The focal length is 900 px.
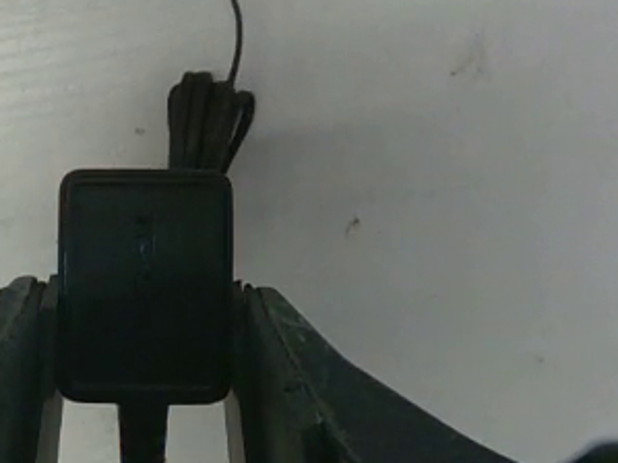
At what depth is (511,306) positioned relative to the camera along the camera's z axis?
0.878 ft

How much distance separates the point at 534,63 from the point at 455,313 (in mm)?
73

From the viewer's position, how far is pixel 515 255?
0.871ft

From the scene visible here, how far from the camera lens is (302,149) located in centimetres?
24.6

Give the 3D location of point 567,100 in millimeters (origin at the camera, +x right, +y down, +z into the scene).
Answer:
(70, -37, 262)

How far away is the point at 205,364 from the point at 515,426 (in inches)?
6.44

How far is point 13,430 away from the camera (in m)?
0.107

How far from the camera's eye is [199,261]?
0.436ft

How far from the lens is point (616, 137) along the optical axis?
26.7 centimetres

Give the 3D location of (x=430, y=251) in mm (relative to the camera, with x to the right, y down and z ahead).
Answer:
(33, 5, 259)

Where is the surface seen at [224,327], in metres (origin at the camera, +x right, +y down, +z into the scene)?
(-0.013, 0.014, 0.133)

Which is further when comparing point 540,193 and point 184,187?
point 540,193

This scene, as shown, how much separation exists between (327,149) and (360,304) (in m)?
0.044

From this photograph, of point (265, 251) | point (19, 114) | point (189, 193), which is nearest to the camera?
point (189, 193)

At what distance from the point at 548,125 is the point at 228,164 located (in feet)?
0.298

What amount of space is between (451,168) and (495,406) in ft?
0.230

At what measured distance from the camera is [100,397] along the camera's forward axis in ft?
0.429

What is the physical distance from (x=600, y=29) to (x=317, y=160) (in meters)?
0.087

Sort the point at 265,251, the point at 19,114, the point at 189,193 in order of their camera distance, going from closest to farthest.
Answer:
the point at 189,193 → the point at 19,114 → the point at 265,251

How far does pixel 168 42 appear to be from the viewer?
0.763ft

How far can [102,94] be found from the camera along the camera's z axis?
0.756ft

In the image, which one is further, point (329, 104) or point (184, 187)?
point (329, 104)

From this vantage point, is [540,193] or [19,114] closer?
[19,114]
